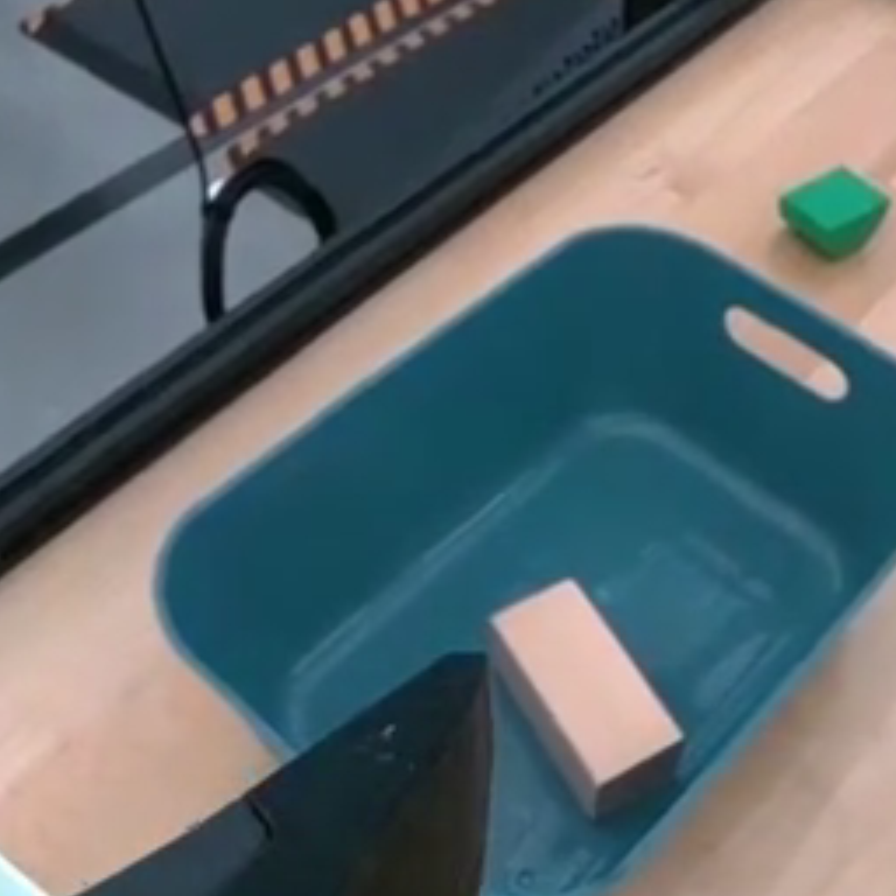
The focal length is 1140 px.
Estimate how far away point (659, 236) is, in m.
0.37
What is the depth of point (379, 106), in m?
1.88
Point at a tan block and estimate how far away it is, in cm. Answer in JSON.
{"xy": [589, 691], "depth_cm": 32.5}
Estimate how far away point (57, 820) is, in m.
0.33
